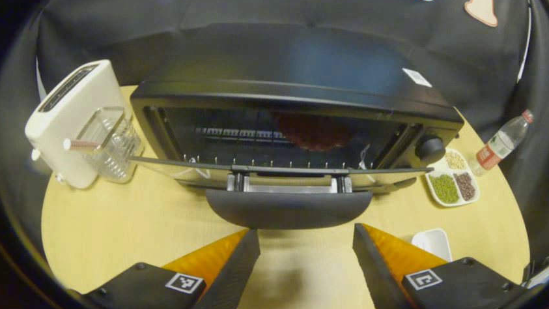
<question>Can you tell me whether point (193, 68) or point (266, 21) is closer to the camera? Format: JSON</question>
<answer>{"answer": "point (193, 68)"}</answer>
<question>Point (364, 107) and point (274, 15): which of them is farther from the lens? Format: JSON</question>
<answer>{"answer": "point (274, 15)"}</answer>
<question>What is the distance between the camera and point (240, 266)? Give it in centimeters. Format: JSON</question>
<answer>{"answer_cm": 10.9}</answer>
